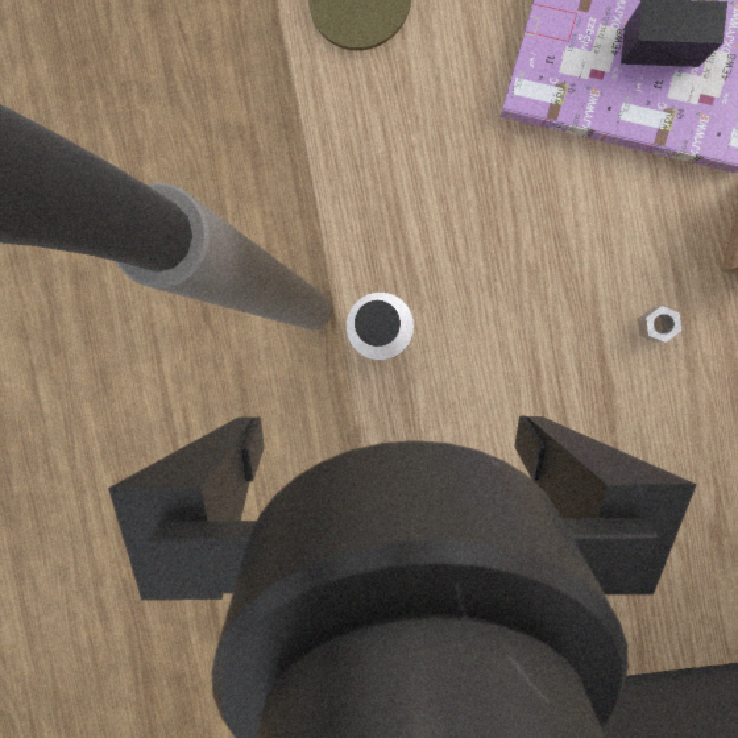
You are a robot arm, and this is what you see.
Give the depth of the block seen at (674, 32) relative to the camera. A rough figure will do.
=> 33 centimeters
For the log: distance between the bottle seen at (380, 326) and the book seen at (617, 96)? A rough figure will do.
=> 28 centimeters
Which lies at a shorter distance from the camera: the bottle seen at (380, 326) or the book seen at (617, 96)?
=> the bottle
